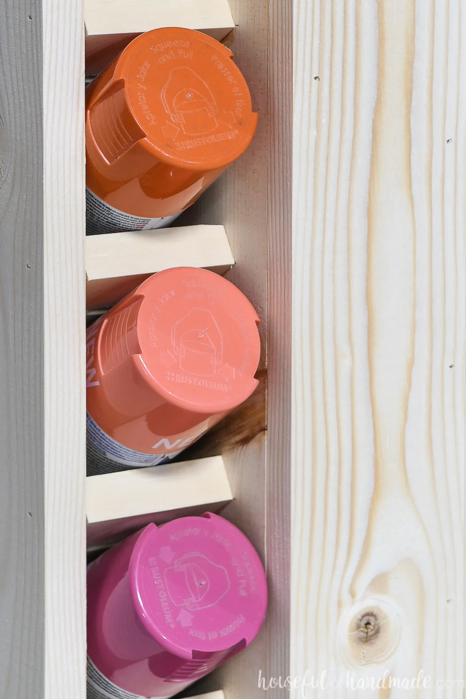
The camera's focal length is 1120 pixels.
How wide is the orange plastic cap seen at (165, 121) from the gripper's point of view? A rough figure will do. 3 inches.
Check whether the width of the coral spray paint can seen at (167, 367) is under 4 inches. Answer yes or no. Yes.
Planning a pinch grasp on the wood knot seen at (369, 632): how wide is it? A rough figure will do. 1 inch.
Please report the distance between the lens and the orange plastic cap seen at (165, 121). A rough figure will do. 19 inches.
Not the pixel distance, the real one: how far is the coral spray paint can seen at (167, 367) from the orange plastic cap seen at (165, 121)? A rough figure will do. 4 inches.
